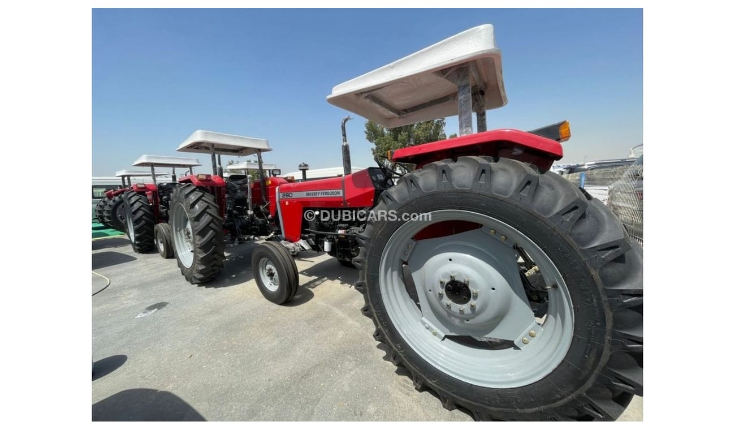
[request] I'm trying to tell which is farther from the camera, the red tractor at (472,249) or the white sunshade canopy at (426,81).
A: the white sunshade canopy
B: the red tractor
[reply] A
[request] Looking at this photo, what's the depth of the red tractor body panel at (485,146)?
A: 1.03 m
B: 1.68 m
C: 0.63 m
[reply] B
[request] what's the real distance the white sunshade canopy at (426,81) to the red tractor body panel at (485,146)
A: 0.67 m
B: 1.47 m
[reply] A
